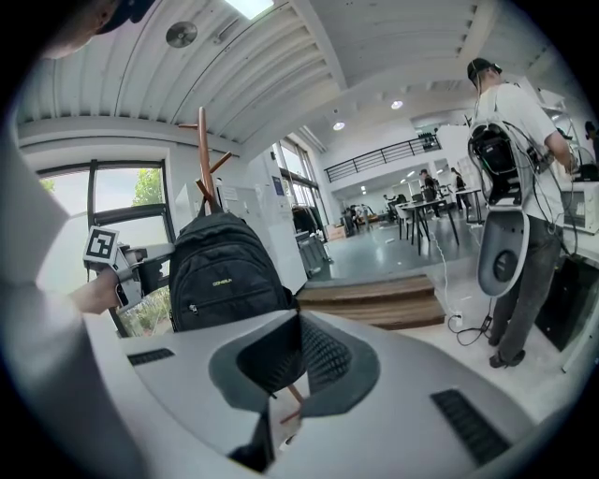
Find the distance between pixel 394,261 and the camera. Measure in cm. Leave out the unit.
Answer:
194.3
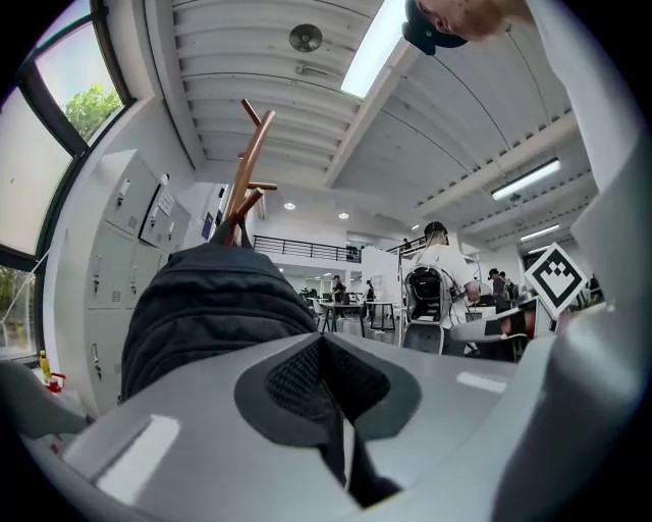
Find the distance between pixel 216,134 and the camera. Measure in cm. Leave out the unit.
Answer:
130.3
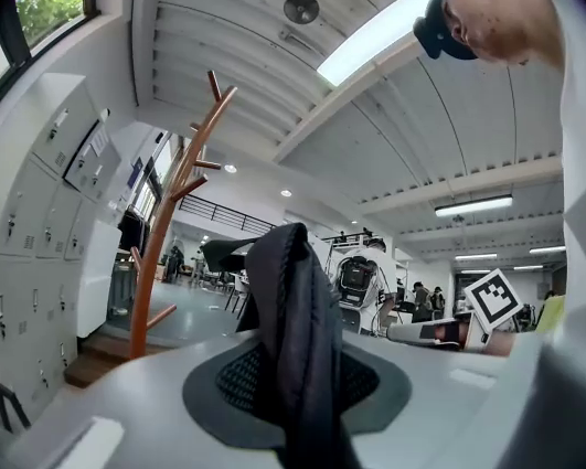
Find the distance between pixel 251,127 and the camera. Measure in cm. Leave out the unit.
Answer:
193.3
